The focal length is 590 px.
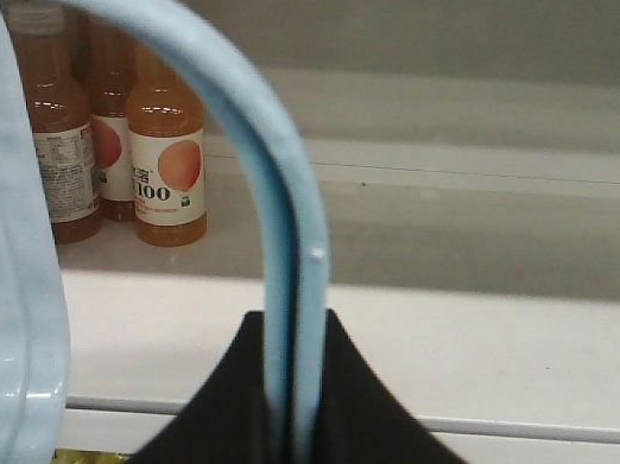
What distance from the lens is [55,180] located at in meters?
0.452

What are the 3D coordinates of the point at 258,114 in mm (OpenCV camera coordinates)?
(-7, -16, 81)

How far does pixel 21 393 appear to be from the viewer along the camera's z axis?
0.231 meters

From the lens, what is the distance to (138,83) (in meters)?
0.451

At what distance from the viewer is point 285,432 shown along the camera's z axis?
0.317ft

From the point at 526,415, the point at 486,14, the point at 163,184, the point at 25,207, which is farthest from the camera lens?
the point at 486,14

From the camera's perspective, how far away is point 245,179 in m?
0.609

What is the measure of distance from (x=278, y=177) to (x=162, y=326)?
38.2cm

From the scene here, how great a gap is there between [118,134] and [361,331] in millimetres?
259

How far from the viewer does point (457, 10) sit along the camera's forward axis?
572 millimetres

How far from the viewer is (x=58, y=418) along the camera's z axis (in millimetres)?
243

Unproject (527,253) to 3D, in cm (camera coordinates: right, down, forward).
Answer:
(20.1, 1.9, 55.4)

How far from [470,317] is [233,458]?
41.8cm

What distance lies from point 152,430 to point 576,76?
1.696ft

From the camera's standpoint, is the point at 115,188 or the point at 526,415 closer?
the point at 526,415

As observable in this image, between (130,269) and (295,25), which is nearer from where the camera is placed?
(130,269)

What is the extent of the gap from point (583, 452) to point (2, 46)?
15.04 inches

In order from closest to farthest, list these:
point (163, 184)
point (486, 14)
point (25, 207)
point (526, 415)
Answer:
point (25, 207)
point (526, 415)
point (163, 184)
point (486, 14)

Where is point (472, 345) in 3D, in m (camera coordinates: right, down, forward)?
(0.116, 0.082, 0.434)

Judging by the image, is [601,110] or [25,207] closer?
[25,207]

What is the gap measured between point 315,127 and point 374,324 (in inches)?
10.42

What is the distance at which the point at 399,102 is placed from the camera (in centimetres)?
62.3

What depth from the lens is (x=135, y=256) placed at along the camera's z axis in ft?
1.630
